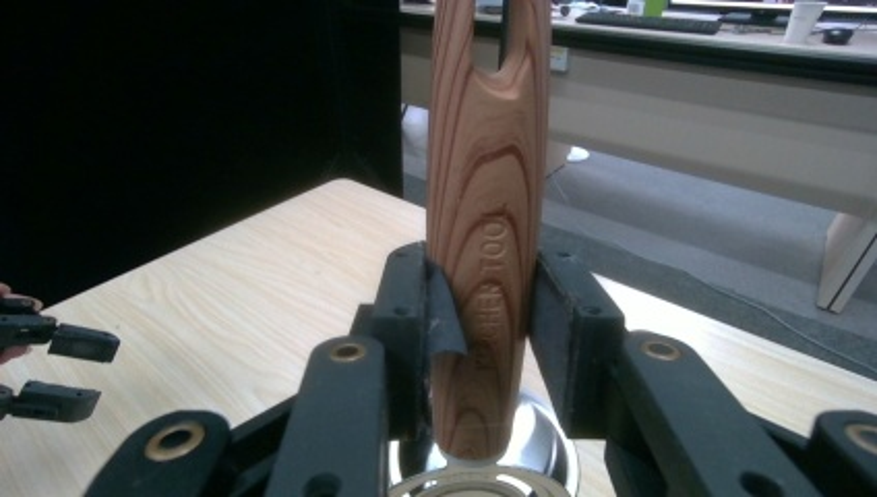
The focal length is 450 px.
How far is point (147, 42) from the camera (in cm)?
99.0
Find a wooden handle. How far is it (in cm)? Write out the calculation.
Position in the image: (489, 108)
Edges: (427, 226), (537, 231)
Size in pixels = √((537 − 427)² + (231 − 226)²) = 110 px
Real size ≈ 2.2 cm
Distance = focal length × real size ÷ size in pixels = 450 × 2.2 ÷ 110 = 9.0 cm
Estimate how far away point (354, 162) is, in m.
1.48
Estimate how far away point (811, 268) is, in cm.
135.8
